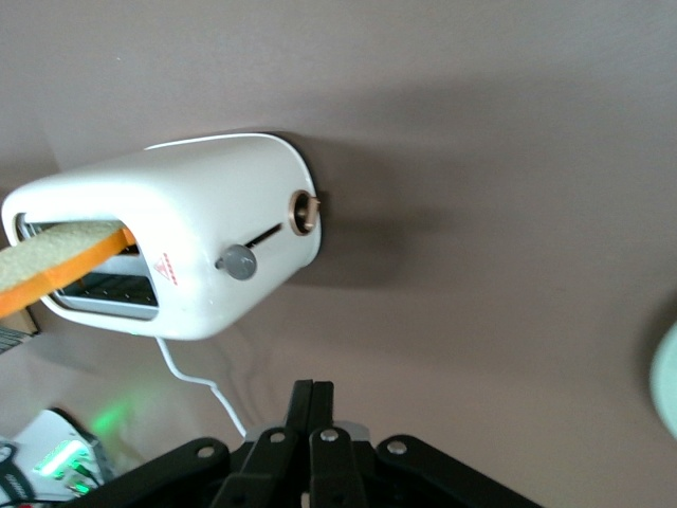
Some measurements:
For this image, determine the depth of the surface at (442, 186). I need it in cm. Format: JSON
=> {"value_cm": 33.0}
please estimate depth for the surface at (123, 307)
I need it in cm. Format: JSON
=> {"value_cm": 31.8}
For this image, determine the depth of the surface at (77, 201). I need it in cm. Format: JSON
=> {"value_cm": 28.0}
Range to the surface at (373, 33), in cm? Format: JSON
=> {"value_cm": 30.5}
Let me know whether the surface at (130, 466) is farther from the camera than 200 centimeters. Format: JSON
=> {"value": false}
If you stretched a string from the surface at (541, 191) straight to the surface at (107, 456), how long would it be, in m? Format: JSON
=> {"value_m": 1.013}
